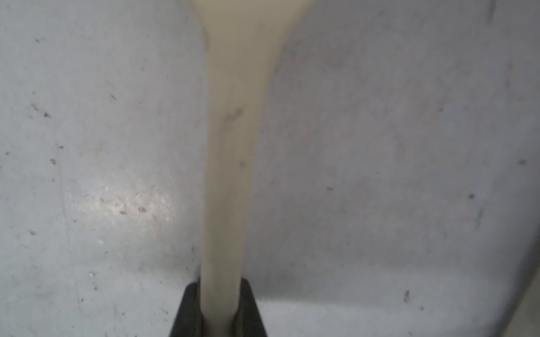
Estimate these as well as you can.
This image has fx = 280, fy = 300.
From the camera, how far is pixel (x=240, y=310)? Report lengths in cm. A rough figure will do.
8 cm
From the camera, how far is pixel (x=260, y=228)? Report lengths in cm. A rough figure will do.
9 cm
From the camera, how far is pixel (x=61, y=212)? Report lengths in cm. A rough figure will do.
8 cm
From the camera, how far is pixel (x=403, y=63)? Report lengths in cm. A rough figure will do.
8 cm
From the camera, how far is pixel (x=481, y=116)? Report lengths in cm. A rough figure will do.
8 cm
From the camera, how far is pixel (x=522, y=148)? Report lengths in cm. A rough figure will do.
9 cm
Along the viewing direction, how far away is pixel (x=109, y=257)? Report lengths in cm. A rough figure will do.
9 cm
